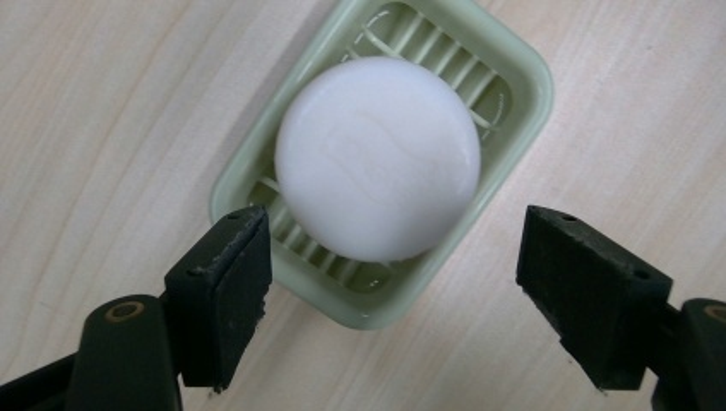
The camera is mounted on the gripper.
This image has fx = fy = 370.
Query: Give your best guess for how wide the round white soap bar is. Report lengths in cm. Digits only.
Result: 6.3
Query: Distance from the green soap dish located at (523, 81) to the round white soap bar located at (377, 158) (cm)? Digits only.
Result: 6.4
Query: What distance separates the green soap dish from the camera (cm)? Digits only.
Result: 13.4
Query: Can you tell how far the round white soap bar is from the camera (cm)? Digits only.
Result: 11.4
